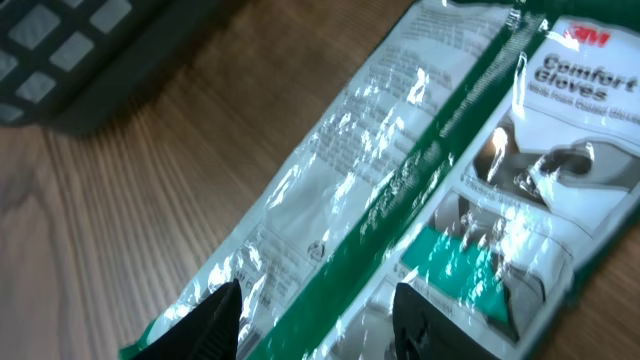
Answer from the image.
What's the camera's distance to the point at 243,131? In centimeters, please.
20.6
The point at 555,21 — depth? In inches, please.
5.7
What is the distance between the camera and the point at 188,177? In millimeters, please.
208
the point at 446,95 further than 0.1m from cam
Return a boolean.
True
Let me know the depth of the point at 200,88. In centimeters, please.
23.6
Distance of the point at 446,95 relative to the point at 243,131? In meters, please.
0.121
